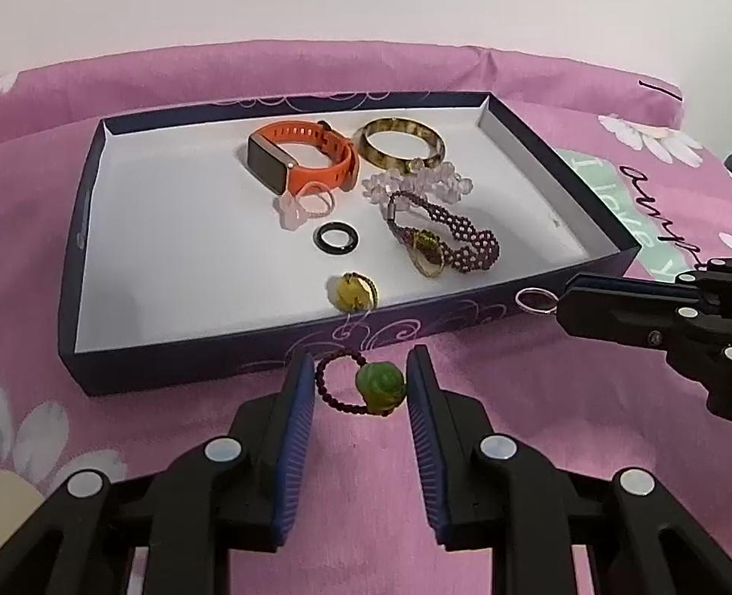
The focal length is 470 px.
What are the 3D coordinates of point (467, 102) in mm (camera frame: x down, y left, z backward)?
(-154, -82, -339)

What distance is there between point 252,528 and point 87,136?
0.30 m

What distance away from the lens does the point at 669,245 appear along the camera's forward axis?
0.29 m

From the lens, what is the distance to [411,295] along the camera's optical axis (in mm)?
231

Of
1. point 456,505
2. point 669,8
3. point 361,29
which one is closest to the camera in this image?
point 456,505

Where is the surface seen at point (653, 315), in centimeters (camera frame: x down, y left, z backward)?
(0.9, -9.7, -13.6)

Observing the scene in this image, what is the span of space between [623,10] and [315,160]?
41.8 cm

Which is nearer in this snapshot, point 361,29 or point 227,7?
point 227,7

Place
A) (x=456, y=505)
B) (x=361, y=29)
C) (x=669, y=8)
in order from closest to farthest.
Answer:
(x=456, y=505), (x=361, y=29), (x=669, y=8)

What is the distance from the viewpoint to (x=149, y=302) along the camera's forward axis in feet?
0.66

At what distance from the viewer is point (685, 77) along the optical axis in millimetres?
494

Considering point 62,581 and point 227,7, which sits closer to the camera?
point 62,581

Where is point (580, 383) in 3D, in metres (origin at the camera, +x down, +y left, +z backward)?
(0.044, -0.104, -0.208)

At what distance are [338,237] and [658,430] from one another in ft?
0.65

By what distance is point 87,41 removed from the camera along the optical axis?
0.28m

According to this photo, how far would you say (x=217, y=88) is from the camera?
329mm

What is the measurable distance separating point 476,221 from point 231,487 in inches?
9.19

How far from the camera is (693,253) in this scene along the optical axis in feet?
0.94

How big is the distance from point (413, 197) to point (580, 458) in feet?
0.55

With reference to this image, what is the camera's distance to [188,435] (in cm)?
16.8

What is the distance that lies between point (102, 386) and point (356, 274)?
4.93 inches

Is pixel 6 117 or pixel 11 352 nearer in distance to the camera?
pixel 11 352

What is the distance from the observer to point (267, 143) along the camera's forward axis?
0.844ft
